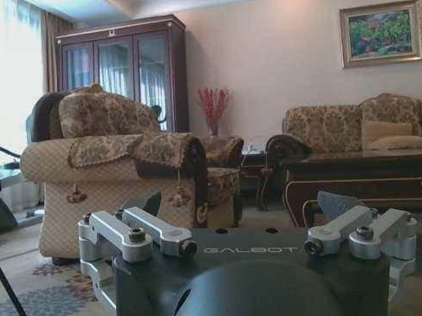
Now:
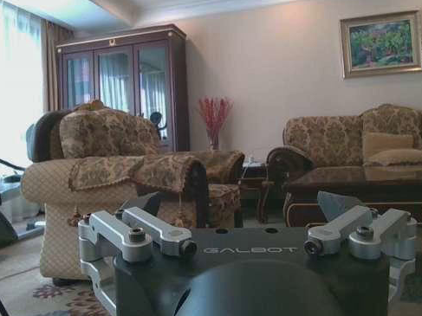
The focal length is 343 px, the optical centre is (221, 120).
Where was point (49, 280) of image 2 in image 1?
[49, 259]
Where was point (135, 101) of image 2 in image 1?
[135, 94]
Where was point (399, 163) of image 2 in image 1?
[397, 148]
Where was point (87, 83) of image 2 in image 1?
[86, 74]
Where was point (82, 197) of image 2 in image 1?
[82, 175]
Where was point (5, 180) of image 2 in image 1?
[5, 167]
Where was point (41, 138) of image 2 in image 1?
[40, 117]
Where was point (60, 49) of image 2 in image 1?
[59, 40]
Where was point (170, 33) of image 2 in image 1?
[169, 23]
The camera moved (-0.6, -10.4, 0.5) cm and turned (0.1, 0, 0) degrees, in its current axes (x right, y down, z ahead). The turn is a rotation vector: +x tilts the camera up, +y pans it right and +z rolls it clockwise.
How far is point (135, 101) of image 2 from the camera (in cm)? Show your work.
In image 1: (135, 94)
Lens distortion: small
Without the rotation = (135, 94) rotated by (-0.1, 0, 0) degrees = (135, 95)
Parallax in y = 95 - 101 = -6 px, too small to triangulate
Estimated depth ≈ 375.3 cm
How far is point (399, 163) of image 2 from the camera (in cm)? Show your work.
In image 1: (397, 148)
Lens distortion: small
Without the rotation = (397, 148) rotated by (-0.1, 0, 0) degrees = (397, 149)
Parallax in y = 149 - 163 = -14 px
Pixels from centre = 149 - 120 = 29 px
Depth = (focal length × move down - pixels from centre × move ahead) / parallax = (343 × (-10.4) - 29 × 0.5) / (-14) = (-3567.2 - 14.5) / (-14) = -3581.7 / (-14) = 255.8 cm
